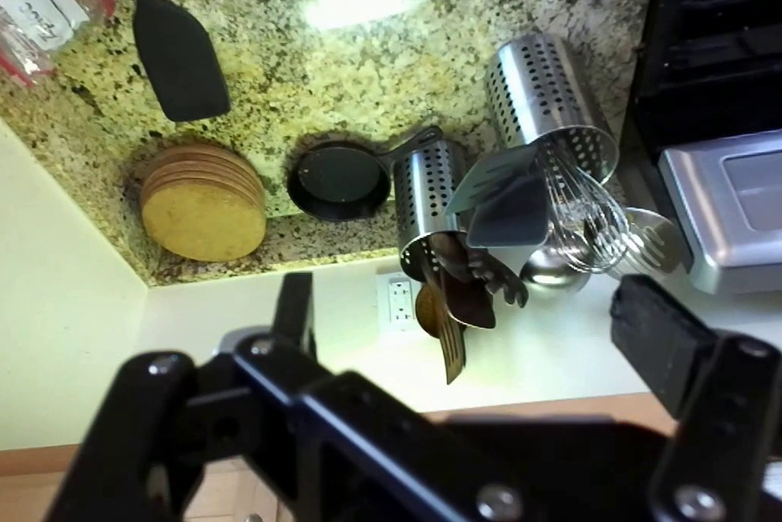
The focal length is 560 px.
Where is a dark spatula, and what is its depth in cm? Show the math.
Location: (174, 46)
Opposite edges: (138, 55), (206, 31)
Size in the image = √((206 - 138)² + (55 - 31)²) = 72 px
Physical size ≈ 9.3 cm
Depth = focal length × physical size / size in the image = 560 × 9.3 / 72 = 72.3 cm
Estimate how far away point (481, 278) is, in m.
0.66
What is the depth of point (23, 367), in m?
0.64
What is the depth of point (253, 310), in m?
0.85
